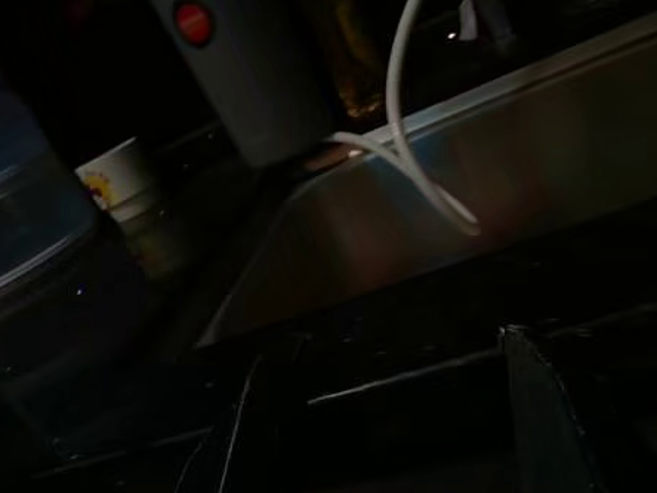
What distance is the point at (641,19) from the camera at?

approx. 21.5 in

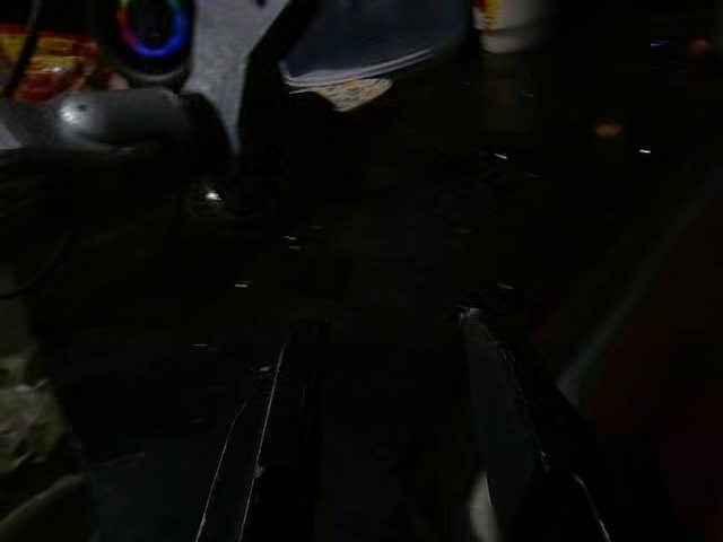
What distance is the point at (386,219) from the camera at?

approx. 10.3 in

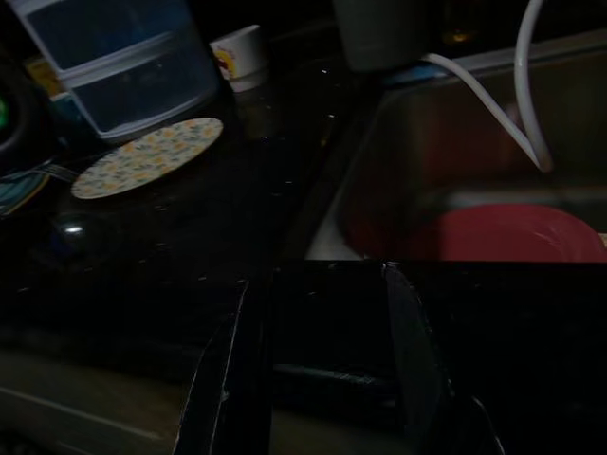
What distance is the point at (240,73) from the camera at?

approx. 24.4 in

